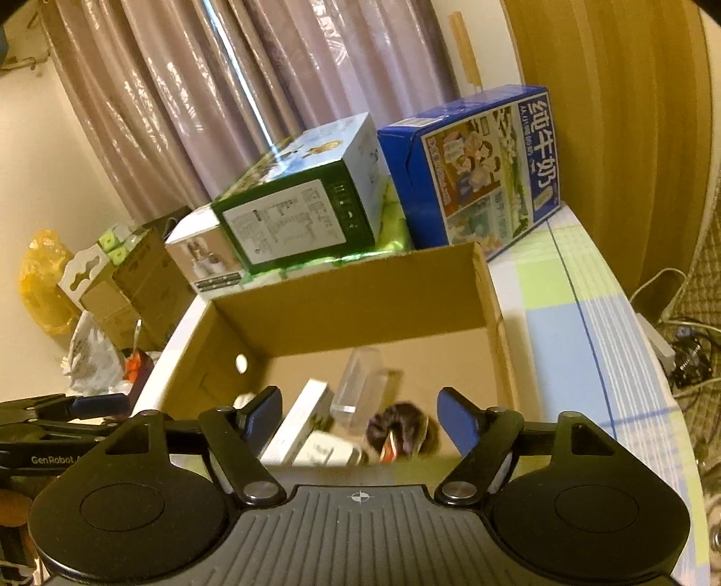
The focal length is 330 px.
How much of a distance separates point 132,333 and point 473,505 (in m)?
1.39

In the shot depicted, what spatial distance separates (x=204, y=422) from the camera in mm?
82

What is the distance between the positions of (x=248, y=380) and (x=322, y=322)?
5.65 inches

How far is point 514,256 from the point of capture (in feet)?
1.54

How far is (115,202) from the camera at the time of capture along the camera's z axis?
5.102ft

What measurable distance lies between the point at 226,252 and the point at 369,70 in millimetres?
1040

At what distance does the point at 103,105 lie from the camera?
3.750ft

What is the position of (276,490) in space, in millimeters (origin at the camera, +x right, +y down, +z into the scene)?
(-16, 34, 56)

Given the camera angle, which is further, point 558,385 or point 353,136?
point 353,136

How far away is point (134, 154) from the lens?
137.6cm

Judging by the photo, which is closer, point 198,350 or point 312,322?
point 198,350

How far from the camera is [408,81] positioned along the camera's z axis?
1107 millimetres

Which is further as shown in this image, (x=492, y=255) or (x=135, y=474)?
(x=492, y=255)

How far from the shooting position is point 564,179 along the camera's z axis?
1.691ft

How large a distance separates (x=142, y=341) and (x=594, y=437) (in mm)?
1374

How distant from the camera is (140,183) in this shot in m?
1.51

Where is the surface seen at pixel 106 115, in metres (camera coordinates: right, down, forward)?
(-1.365, -1.058, 1.195)

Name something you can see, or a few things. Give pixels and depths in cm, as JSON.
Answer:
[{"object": "blue milk carton", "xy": [487, 180], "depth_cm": 40.5}]
